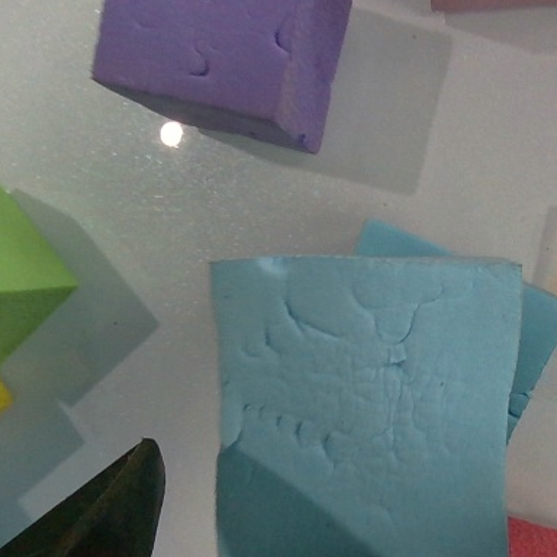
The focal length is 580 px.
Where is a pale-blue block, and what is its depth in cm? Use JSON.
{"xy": [369, 369], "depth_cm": 10.6}
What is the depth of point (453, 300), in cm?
10.2
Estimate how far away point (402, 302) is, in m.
0.104
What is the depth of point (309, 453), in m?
0.110
